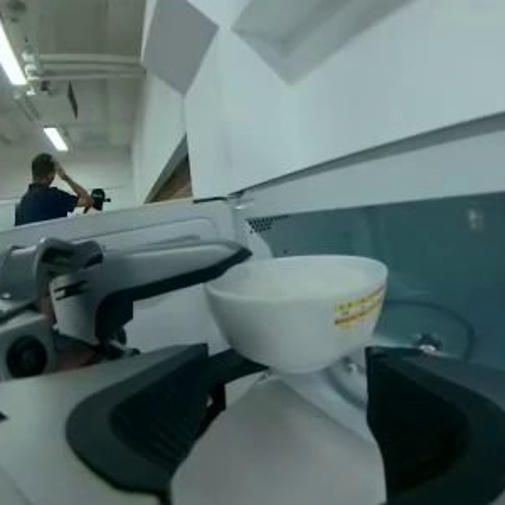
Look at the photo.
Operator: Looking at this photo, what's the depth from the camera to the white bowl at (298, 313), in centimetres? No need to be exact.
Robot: 9 cm
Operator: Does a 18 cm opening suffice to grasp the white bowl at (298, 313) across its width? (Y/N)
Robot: Y
